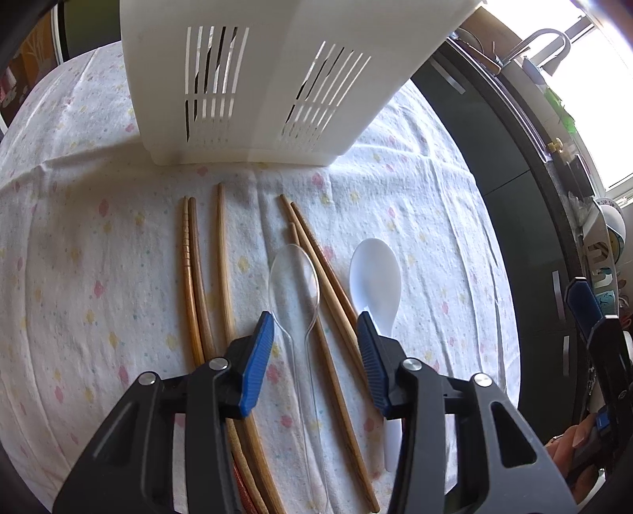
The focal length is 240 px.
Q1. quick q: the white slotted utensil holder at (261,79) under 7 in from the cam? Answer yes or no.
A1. Yes

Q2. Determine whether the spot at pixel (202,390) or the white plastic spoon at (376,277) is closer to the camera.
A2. The spot at pixel (202,390) is closer to the camera.

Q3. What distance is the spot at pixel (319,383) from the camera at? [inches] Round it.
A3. Roughly 5 in from the viewpoint.

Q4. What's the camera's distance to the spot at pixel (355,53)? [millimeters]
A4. Roughly 75 mm.

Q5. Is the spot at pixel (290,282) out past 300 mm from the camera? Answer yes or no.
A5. No

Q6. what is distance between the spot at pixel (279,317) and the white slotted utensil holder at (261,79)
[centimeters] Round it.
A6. 12 cm or so.

